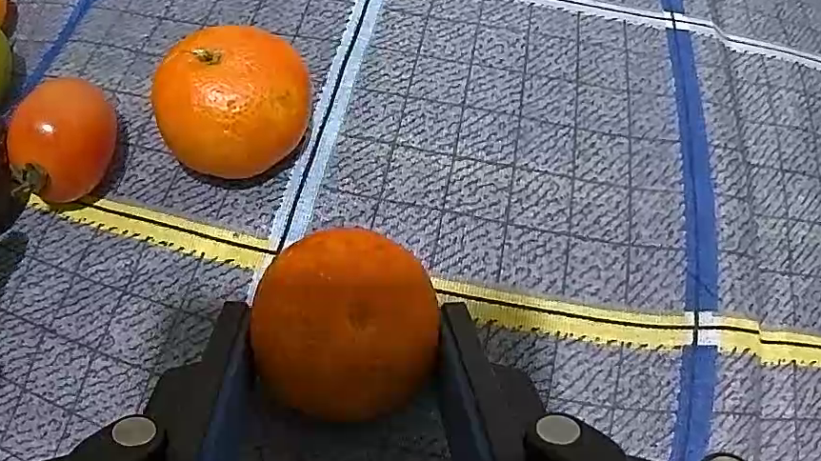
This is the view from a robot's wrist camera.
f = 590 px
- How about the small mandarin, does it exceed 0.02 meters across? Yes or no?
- Yes
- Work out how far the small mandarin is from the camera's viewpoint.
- 0.100 meters
